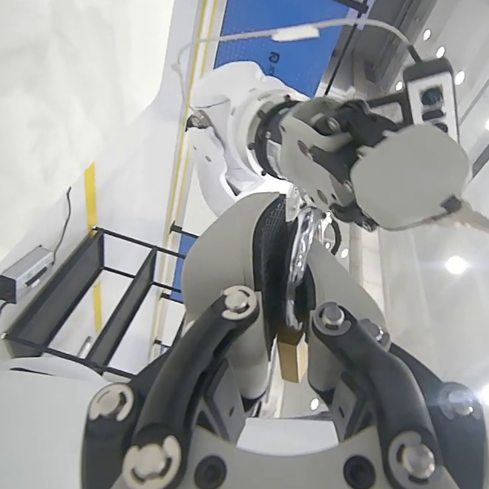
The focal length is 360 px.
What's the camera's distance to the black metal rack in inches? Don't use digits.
Seventy inches.
